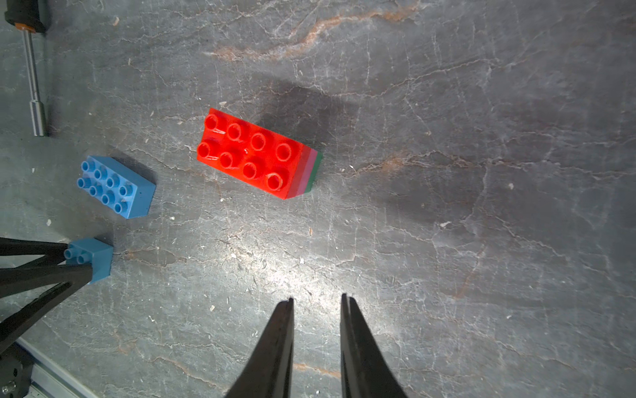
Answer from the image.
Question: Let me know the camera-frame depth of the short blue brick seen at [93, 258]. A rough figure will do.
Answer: 22 cm

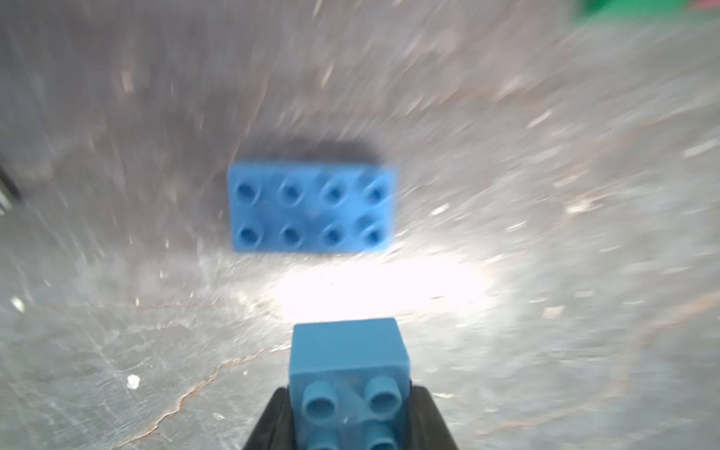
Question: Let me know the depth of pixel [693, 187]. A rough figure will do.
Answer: 17 cm

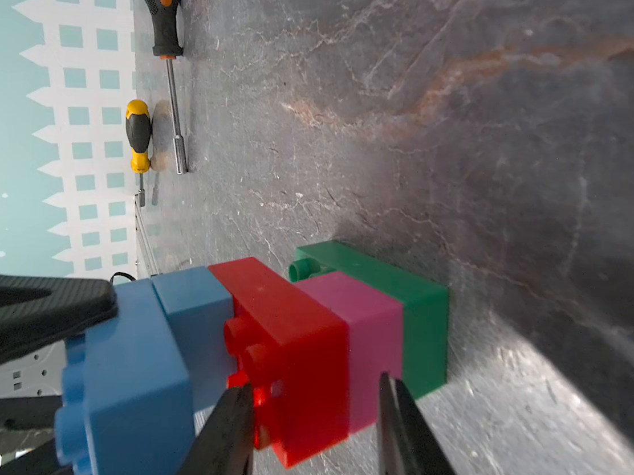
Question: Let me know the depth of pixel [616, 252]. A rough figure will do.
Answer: 8 cm

